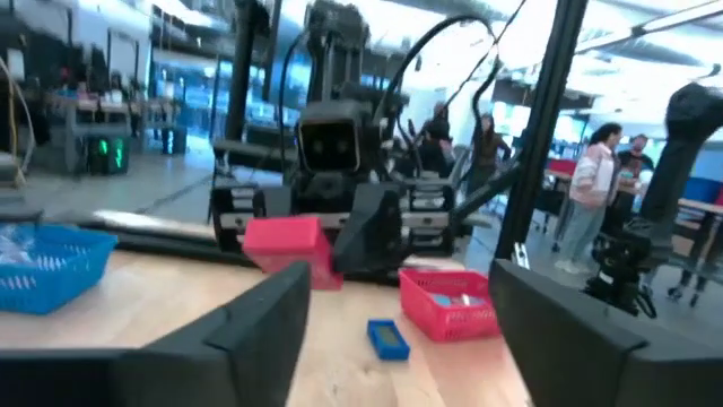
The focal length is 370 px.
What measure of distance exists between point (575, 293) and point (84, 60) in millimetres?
5268

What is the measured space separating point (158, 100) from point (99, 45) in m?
0.788

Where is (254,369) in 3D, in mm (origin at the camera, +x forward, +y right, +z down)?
(67, -20, 30)

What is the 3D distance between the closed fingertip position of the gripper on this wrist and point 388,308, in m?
0.441

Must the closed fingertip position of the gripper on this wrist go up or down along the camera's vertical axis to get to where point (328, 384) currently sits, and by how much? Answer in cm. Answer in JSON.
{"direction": "down", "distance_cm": 15.2}

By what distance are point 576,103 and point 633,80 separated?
0.519 m

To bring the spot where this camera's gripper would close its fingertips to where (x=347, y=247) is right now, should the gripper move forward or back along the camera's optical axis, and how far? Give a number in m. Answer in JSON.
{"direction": "forward", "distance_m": 0.091}

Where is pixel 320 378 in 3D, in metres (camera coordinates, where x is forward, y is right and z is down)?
(0.359, -0.044, 0.168)

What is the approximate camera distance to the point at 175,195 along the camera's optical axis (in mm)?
3831

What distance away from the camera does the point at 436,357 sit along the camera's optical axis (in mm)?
430

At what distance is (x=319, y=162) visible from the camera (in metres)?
0.280

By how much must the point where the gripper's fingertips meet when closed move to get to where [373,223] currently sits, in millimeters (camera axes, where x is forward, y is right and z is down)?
(128, -4, -9)

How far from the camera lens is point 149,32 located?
14.474 ft

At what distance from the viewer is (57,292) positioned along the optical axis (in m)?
0.376

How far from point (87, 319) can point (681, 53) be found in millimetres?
4384

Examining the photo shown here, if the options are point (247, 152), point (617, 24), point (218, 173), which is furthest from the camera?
point (617, 24)

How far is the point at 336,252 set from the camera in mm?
193

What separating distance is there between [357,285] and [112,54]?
5.037 meters

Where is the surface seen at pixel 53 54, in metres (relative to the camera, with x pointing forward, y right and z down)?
(3.664, -3.145, -1.545)

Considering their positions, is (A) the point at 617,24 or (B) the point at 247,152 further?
(A) the point at 617,24

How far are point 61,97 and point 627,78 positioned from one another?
566.4 cm

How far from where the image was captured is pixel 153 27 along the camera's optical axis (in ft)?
14.509

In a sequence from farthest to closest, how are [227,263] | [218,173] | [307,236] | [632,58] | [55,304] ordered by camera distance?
[632,58] > [218,173] > [227,263] > [55,304] > [307,236]

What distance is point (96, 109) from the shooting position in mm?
3953

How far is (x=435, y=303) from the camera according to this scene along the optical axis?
44.7cm

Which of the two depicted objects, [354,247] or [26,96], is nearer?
[354,247]

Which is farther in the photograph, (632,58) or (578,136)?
(578,136)
